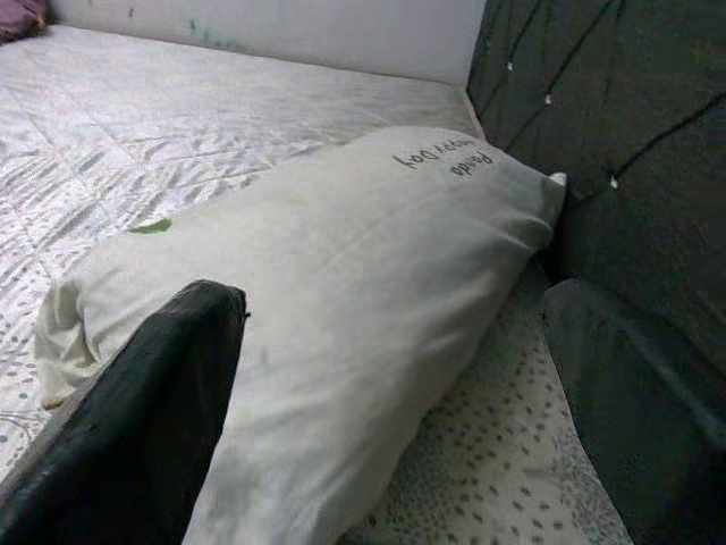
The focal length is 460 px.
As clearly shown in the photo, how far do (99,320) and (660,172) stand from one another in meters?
0.497

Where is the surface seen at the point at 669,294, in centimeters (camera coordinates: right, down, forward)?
(25.6, 2.2, 39.0)

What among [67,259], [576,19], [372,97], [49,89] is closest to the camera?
[67,259]

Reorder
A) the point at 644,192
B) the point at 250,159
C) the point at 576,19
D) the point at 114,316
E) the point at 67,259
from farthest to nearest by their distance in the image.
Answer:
the point at 250,159, the point at 576,19, the point at 67,259, the point at 644,192, the point at 114,316

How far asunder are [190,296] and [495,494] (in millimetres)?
367

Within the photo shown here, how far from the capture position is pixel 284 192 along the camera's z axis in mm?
427

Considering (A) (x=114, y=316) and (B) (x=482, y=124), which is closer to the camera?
(A) (x=114, y=316)

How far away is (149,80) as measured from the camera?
3.548ft

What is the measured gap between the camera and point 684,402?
63 mm

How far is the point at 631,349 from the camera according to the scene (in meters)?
0.073

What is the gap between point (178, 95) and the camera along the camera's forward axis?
1024 millimetres

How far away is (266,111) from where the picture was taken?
1.012 meters

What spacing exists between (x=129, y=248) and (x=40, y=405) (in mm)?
154

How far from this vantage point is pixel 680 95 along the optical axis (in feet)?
1.355

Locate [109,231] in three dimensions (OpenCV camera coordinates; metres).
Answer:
(-0.330, -0.048, 0.602)

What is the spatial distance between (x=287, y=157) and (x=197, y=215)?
0.459m

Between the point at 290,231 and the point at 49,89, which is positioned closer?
the point at 290,231

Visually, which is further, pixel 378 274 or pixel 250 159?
pixel 250 159

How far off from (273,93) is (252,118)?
0.587 feet

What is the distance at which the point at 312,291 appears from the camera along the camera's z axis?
0.331 m

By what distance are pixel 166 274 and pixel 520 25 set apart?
852 millimetres

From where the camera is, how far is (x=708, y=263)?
0.354 metres

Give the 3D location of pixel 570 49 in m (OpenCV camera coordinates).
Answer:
(0.289, -0.308, 0.654)
